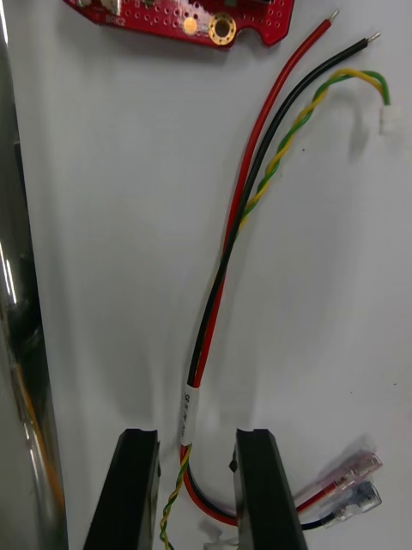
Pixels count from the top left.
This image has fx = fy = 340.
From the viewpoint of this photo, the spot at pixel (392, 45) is 3.1 in away.
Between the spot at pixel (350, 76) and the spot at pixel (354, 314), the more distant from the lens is the spot at pixel (354, 314).
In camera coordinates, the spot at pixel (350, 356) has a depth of 4.1 in.
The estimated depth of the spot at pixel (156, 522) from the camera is 4.9 in.
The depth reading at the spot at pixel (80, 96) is 3.3 in.
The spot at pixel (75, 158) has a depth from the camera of 3.4 in.
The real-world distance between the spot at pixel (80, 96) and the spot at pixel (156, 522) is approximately 5.7 in.
